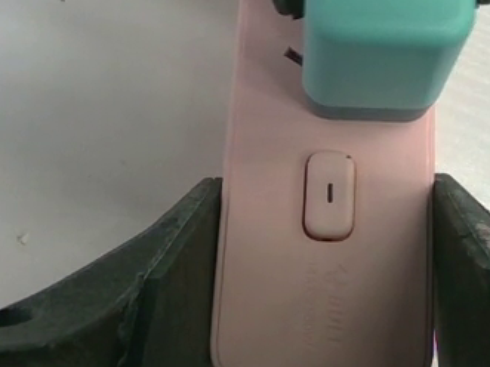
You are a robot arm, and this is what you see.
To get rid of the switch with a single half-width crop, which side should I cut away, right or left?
Right

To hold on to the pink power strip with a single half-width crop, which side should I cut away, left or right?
Left

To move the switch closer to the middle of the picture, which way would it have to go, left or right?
Left

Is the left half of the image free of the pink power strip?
Yes

